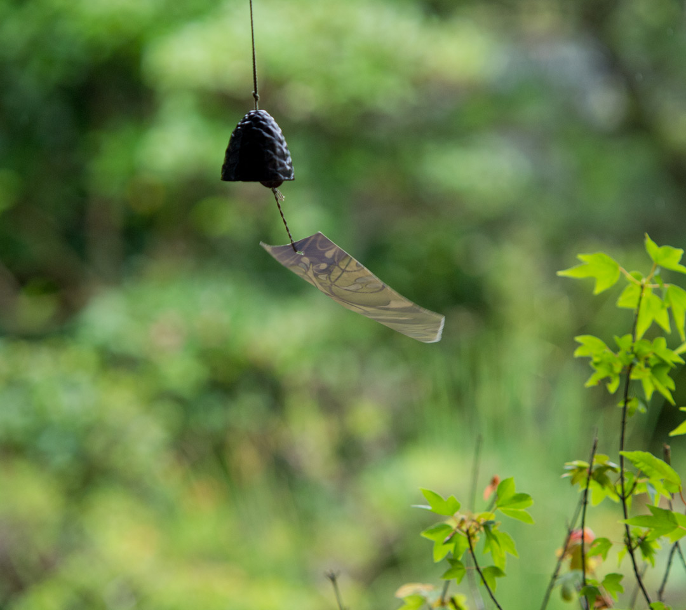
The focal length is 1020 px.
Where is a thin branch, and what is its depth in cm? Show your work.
Pixel: (584, 517)
Endpoints: (586, 607), (596, 434)
Size in the image = sqrt((596 - 586)**2 + (607 - 434)**2) = 173 px
Real size ~ 15.7 cm
Distance from the camera = focal length * real size / size in the image = 1020 * 15.7 / 173 = 92.6 cm
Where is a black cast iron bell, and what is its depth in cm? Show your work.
Pixel: (257, 152)
Endpoints: (251, 110), (263, 183)
Size in the image = sqrt((263 - 251)**2 + (183 - 110)**2) = 74 px
Real size ~ 6.1 cm
Distance from the camera = focal length * real size / size in the image = 1020 * 6.1 / 74 = 84.1 cm
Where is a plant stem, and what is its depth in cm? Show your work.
Pixel: (474, 473)
Endpoints: (471, 510), (479, 434)
Size in the image = sqrt((479 - 471)**2 + (510 - 434)**2) = 76 px
Real size ~ 7.6 cm
Distance from the camera = focal length * real size / size in the image = 1020 * 7.6 / 76 = 102.0 cm
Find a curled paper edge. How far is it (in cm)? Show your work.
Pixel: (356, 286)
Endpoints: (262, 241), (441, 335)
Size in the image = sqrt((441 - 262)**2 + (335 - 241)**2) = 202 px
Real size ~ 15.8 cm
Distance from the camera = focal length * real size / size in the image = 1020 * 15.8 / 202 = 79.8 cm
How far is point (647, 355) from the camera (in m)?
0.943
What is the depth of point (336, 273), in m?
0.799
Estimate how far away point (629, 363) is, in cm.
94.3
